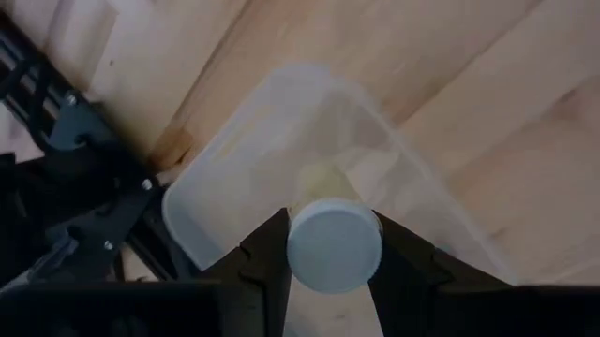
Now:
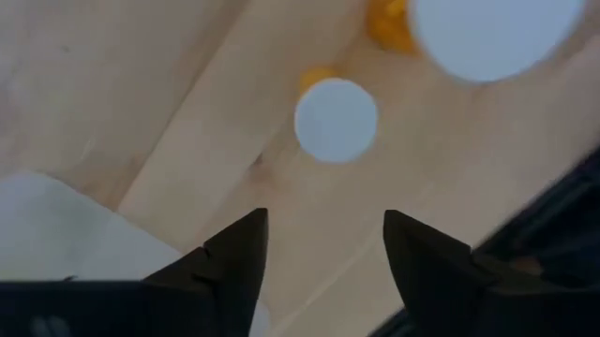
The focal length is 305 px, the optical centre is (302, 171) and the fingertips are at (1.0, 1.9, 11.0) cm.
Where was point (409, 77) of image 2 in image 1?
out of view
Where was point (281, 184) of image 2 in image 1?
[586, 124]
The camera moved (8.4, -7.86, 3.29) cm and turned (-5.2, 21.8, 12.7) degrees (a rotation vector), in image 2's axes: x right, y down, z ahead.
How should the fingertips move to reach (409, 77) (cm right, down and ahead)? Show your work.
Match in image 1: out of view, so can't triangulate
Depth by eye: about 14.9 cm
Right of the camera = (x - centre x) * depth / focal length = (409 - 302) * 14.9 / 305 = 5.2 cm
Down from the camera = (y - centre y) * depth / focal length = (77 - 171) * 14.9 / 305 = -4.6 cm
Offset = (right, down, depth) - fingertips = (5.2, -4.6, 14.9) - (1.0, 1.9, 11.0) = (4.2, -6.5, 3.9) cm
Between the fingers? no
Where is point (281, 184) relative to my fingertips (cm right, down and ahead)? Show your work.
Match in image 1: (586, 124)
Lens distortion: small
Corrected for the turn = (586, 124) rotated by (5.2, -21.8, -12.7) degrees = (409, 70)
Shift in x = 409 - 281 = 128 px
Pixels from centre = 409 - 302 = 107 px
Depth = (focal length * move right - pixels from centre * move ahead) / shift = (305 * 8.4 - 107 * 3.29) / 128 = (2562 - 352.03) / 128 = 2209.97 / 128 = 17.3 cm
Right of the camera = (x - centre x) * depth / focal length = (281 - 302) * 17.3 / 305 = -1.2 cm
Down from the camera = (y - centre y) * depth / focal length = (184 - 171) * 17.3 / 305 = 0.7 cm
Offset = (right, down, depth) - fingertips = (-1.2, 0.7, 17.3) - (1.0, 1.9, 11.0) = (-2.2, -1.2, 6.3) cm
Between the fingers? no
